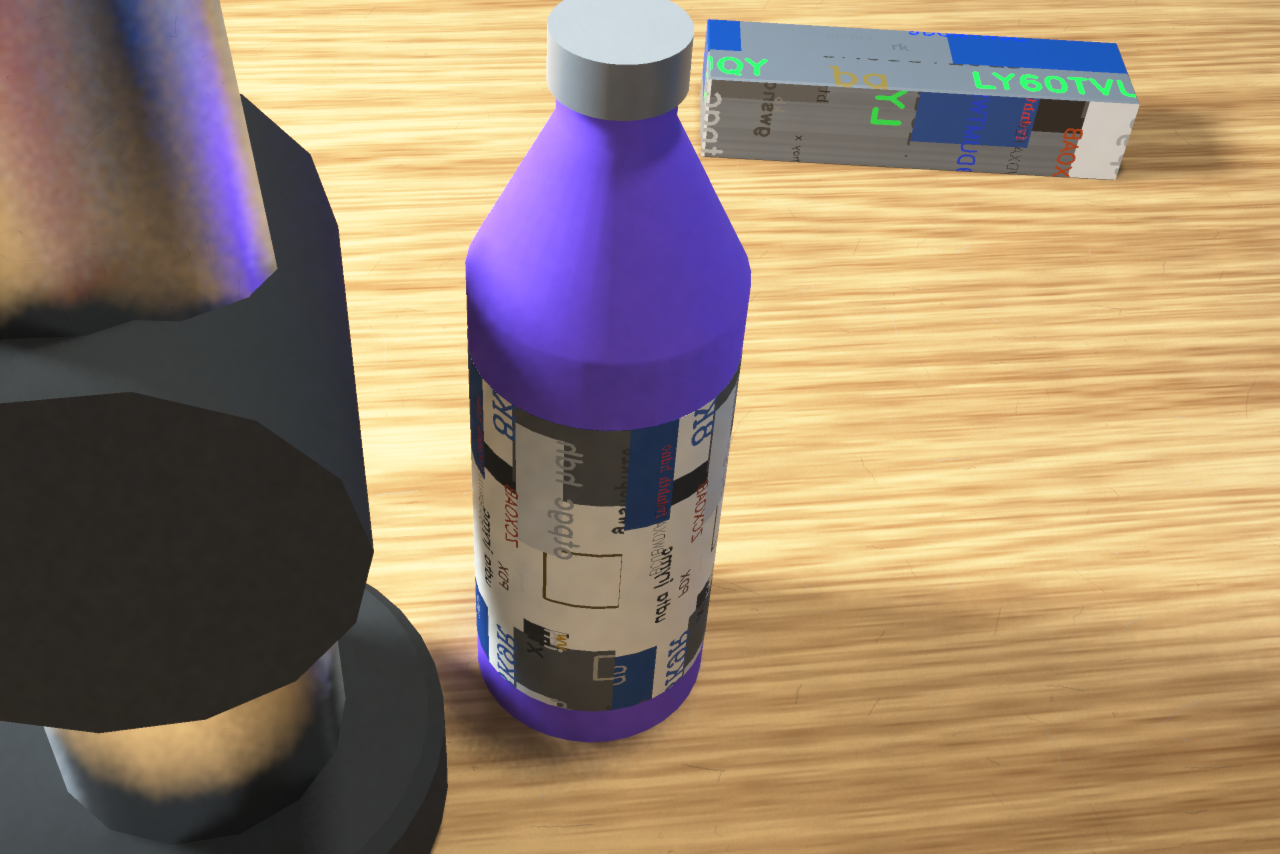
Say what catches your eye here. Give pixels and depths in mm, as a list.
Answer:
- bottle [602, 386]: 340 mm

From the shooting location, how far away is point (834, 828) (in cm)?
42.1

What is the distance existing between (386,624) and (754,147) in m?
0.302

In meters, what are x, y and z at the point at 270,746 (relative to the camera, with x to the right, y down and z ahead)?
(-0.085, 0.074, 0.358)

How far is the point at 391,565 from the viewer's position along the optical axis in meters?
0.478

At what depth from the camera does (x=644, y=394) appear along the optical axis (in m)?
0.344

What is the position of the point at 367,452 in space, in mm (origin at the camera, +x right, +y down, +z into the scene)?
(-90, 8, 512)

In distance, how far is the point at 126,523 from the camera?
27.0 centimetres

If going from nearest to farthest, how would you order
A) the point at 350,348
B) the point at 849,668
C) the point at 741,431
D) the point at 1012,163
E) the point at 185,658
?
the point at 185,658 → the point at 350,348 → the point at 849,668 → the point at 741,431 → the point at 1012,163

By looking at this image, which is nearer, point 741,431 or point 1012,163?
point 741,431

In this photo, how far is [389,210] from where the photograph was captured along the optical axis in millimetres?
607

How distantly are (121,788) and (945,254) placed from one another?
0.377m

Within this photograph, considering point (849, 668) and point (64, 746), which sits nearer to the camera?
point (64, 746)

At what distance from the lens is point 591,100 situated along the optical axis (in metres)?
0.311

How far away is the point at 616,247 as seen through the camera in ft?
1.075

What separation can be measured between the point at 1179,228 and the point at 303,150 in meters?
0.410

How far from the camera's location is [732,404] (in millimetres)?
374

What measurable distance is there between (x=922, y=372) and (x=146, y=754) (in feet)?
1.029
